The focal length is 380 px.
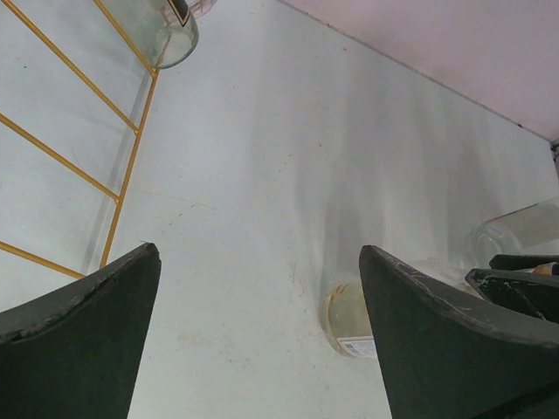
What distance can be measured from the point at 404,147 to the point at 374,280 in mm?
533

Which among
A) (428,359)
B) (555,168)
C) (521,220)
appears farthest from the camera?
(555,168)

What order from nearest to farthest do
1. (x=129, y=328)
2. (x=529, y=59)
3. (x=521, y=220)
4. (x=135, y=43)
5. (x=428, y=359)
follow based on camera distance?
1. (x=428, y=359)
2. (x=129, y=328)
3. (x=135, y=43)
4. (x=521, y=220)
5. (x=529, y=59)

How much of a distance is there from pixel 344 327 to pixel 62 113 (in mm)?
387

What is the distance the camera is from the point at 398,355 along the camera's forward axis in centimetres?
11.0

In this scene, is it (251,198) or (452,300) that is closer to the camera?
(452,300)

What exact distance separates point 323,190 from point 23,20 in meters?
0.40

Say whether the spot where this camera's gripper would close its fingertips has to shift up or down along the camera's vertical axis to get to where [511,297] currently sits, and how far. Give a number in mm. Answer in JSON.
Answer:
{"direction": "down", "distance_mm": 44}

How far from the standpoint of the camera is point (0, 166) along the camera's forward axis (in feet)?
1.12

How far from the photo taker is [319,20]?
646 mm

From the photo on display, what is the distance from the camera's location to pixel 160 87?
0.45 metres

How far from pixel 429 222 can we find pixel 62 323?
578 mm

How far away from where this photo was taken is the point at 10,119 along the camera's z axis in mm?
361

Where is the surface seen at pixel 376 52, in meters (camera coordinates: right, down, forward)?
(0.172, -0.280, 0.677)

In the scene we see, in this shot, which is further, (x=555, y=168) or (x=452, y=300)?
(x=555, y=168)

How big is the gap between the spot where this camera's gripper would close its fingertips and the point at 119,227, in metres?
0.27

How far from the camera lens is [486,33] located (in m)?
0.65

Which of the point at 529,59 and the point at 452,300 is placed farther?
the point at 529,59

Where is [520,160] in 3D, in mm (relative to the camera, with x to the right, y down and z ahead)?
(483, -99, 773)

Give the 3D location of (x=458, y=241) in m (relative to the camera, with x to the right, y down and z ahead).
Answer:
(0.280, 0.050, 0.599)

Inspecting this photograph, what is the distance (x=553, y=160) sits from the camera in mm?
837

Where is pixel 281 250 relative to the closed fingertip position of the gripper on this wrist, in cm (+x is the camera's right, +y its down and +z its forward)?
(1.1, 3.1, 30.1)

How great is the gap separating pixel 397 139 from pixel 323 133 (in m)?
0.15

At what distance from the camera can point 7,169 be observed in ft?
1.13

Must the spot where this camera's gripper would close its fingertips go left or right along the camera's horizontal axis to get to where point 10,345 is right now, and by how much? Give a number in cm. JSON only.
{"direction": "left", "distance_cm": 3.6}

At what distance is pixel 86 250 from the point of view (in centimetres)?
35.2

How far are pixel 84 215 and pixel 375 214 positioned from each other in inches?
14.71
